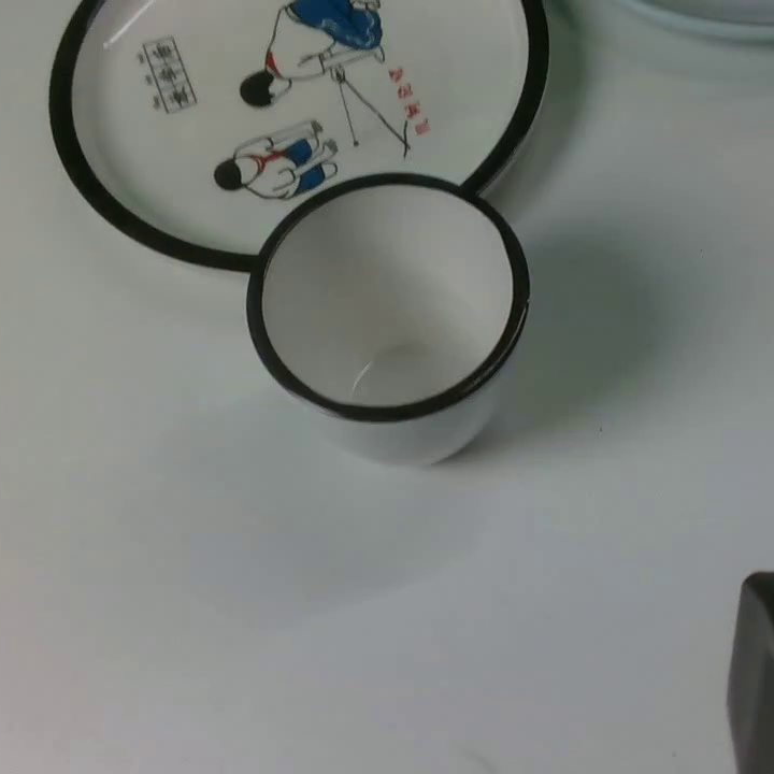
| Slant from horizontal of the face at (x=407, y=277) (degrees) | 80 |
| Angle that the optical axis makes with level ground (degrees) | 64 |
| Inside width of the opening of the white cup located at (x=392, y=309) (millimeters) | 69 |
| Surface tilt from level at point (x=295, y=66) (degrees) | 1 |
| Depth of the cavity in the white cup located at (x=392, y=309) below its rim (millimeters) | 72 |
